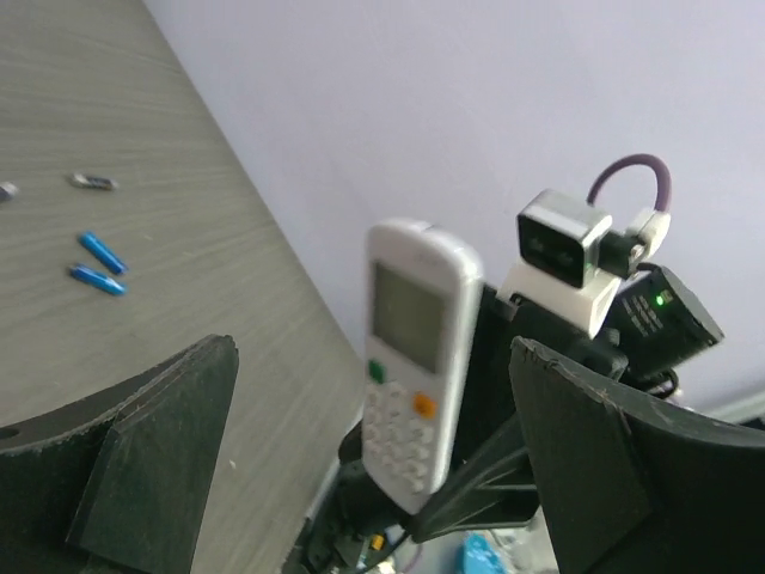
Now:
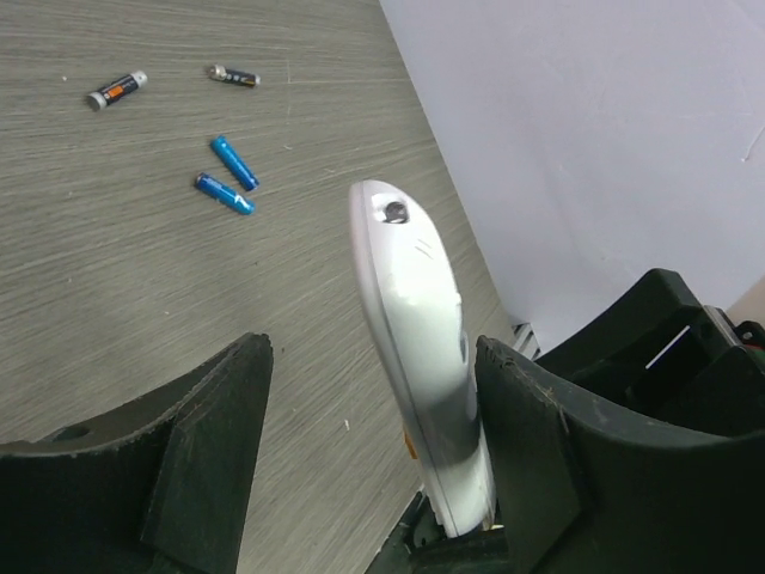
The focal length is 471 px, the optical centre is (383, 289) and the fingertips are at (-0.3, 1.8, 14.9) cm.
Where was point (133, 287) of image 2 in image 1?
[23, 364]
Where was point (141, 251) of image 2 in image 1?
[27, 333]
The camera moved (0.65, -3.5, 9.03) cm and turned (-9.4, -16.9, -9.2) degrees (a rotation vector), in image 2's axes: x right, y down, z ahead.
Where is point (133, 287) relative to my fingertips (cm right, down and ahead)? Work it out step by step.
Same point in image 1: (23, 364)
Lens distortion: small
Without the rotation = (23, 364) rotated by (9.4, 16.9, 9.2) degrees = (207, 241)
Shift in x = 207 − 133 = 74 px
Pixels from centre = 207 − 383 = -176 px
Depth = (focal length × move right − pixels from centre × move ahead) ÷ shift = (471 × 0.65 − (-176) × 9.03) ÷ 74 = (306.15 − (-1589.28)) ÷ 74 = 1895.43 ÷ 74 = 25.6 cm
Right of the camera ≈ -13.7 cm
Down from the camera ≈ -0.1 cm
From the fingertips = (right, down, depth) − fingertips = (-13.7, -0.1, 25.6) − (-0.3, 1.8, 14.9) = (-13.4, -1.9, 10.7) cm
Would closing now pinch that exact spot? no
